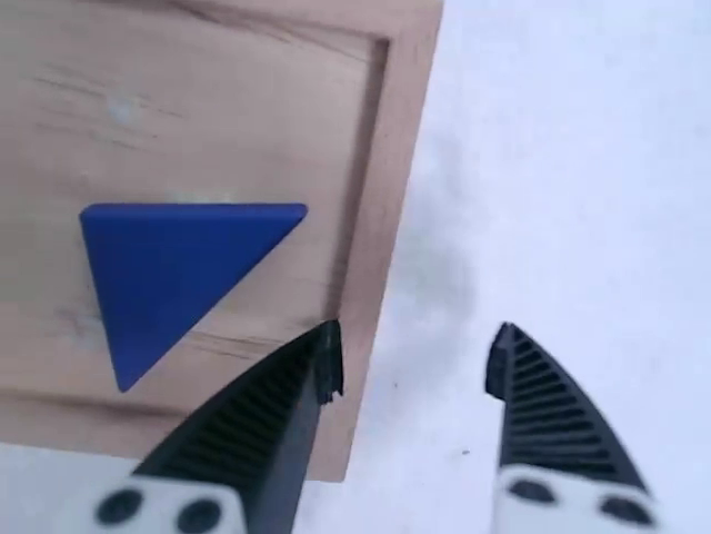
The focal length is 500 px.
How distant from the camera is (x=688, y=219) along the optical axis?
142 millimetres

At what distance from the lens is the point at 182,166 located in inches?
4.84

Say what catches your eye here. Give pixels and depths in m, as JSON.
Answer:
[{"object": "tray", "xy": [222, 100], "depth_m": 0.119}]

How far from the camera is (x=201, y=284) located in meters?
0.132

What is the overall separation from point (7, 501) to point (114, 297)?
0.249 feet

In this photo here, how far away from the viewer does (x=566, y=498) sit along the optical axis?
0.242ft

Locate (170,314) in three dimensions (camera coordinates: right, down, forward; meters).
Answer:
(-0.052, 0.012, 0.134)

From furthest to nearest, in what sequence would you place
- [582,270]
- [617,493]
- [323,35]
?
[582,270], [323,35], [617,493]

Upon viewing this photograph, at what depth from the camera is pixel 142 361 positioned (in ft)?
0.452

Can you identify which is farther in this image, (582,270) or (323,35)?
(582,270)

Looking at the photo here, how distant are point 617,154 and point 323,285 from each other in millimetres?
86

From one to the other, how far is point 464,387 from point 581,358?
37 mm

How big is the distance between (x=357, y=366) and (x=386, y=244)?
0.121 ft

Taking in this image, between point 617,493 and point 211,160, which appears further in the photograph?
point 211,160

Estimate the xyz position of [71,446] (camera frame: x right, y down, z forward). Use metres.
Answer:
(-0.085, 0.051, 0.144)

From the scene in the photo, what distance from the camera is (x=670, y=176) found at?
5.44 inches

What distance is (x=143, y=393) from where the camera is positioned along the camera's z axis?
0.141m

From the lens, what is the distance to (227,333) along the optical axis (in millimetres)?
138
